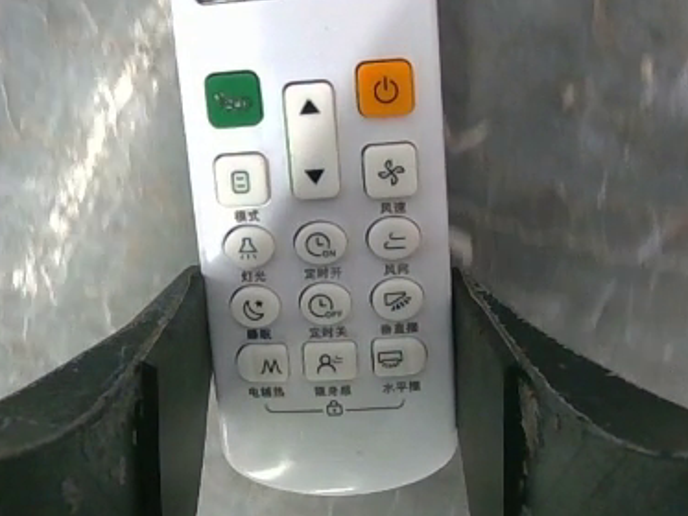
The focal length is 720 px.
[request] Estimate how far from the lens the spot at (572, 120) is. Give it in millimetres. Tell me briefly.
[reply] About 143 mm from the camera.
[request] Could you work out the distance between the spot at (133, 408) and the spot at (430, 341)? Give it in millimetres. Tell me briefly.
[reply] Close to 65 mm.
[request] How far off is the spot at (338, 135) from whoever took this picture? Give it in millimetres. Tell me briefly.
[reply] Roughly 126 mm.
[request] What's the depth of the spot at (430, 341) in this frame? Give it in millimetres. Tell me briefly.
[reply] Its depth is about 136 mm.
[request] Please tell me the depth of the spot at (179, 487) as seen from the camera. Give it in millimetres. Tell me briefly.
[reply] Looks like 108 mm.
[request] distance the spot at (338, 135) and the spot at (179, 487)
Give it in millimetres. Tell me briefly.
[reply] Somewhere around 62 mm.
